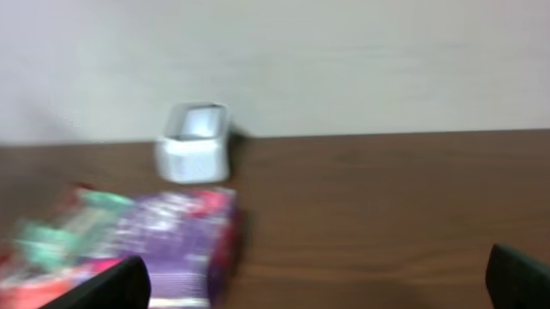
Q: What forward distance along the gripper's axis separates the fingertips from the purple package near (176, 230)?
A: Along where the gripper points, the separation between its tips and the purple package near (176, 230) is 181 millimeters.
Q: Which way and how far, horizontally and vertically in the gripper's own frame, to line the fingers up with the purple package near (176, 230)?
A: The alignment correction needed for the purple package near (176, 230) in the end effector's frame is 125 millimeters left and 118 millimeters down.
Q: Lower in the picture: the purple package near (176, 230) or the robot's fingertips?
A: In the picture, the robot's fingertips appear lower than the purple package near (176, 230).
